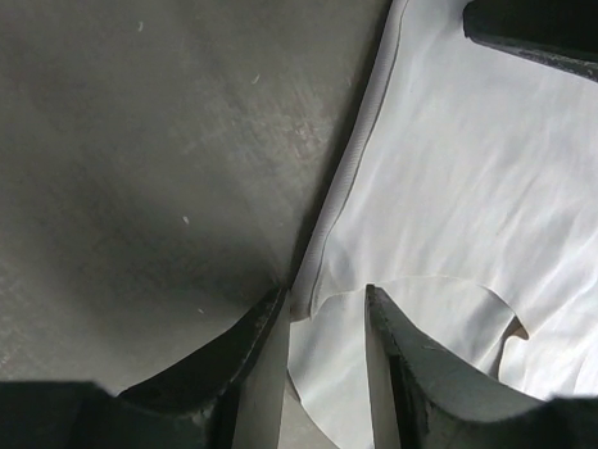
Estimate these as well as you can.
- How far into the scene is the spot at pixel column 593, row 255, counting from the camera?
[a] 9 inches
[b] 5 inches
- a
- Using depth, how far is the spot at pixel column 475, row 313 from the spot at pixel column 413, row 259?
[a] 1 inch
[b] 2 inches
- b
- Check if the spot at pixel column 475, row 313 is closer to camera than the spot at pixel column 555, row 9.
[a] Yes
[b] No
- b
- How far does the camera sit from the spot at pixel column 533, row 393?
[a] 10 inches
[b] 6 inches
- a
